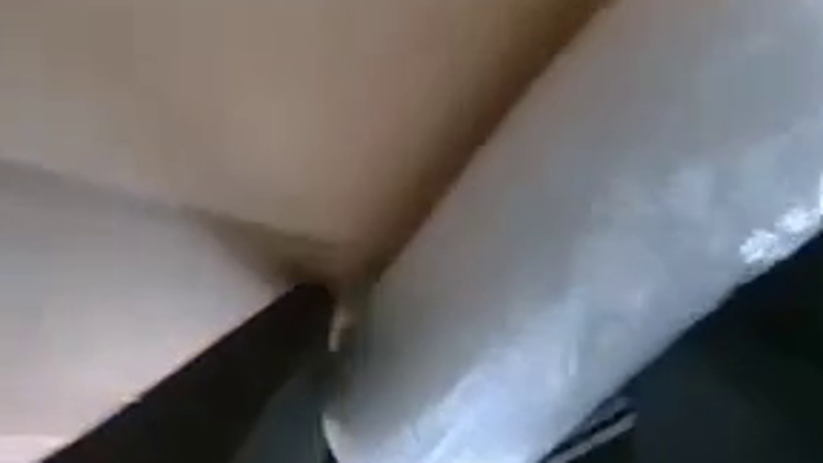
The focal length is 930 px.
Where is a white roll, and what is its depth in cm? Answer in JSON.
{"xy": [655, 187], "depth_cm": 7.2}
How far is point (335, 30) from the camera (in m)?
0.07
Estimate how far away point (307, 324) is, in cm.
9.2
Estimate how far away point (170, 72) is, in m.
0.06
